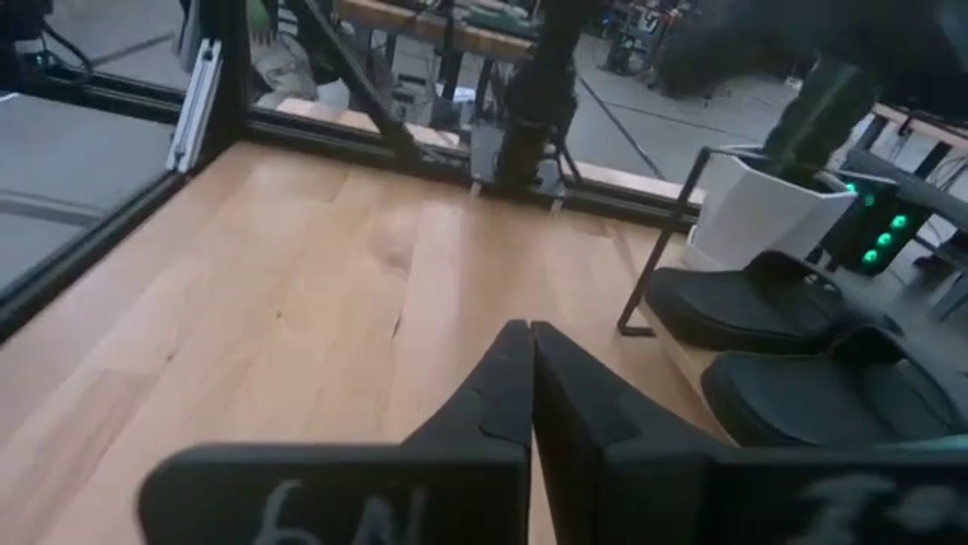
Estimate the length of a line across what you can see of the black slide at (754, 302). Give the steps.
Real size ≈ 15.0 cm
Opposite edges: (648, 302), (847, 302)
Size in the image = 847 − 648 = 199 px
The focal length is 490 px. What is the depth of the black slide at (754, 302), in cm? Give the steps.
Distance from the camera = focal length × real size ÷ size in the image = 490 × 15.0 ÷ 199 = 36.9 cm
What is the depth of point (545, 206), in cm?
65.0
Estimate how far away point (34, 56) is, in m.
0.564
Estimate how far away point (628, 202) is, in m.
0.688
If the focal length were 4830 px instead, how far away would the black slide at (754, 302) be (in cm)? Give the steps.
Distance from the camera = focal length × real size ÷ size in the image = 4830 × 15.0 ÷ 199 = 364.1 cm
